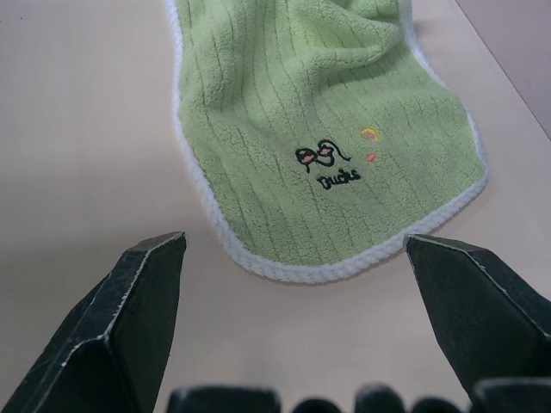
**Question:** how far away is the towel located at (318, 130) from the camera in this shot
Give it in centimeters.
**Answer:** 23.1 cm

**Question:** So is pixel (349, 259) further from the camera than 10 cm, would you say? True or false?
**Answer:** true

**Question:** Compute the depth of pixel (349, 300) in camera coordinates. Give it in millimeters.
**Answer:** 189 mm

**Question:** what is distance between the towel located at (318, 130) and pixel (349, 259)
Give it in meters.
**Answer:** 0.090 m

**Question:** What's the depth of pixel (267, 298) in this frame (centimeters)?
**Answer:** 18.1 cm

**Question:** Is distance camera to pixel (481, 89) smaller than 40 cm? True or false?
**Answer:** true

